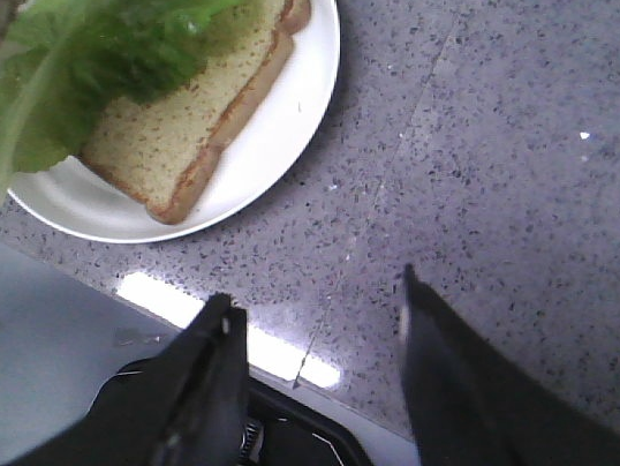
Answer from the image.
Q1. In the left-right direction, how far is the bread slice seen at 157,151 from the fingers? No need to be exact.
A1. left 73 mm

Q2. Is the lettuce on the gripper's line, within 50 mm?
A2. no

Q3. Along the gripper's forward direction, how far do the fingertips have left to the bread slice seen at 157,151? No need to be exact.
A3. 147 mm

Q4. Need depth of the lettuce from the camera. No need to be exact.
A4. 257 mm

